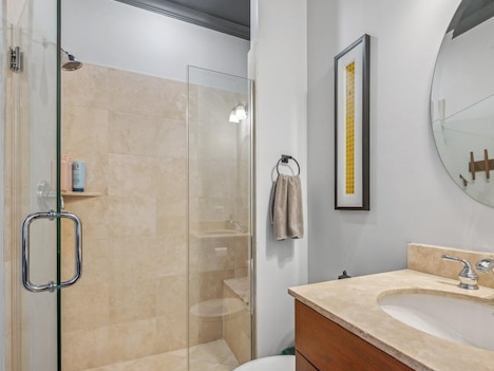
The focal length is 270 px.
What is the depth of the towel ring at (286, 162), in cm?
178.7
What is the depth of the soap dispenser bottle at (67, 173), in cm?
184.5
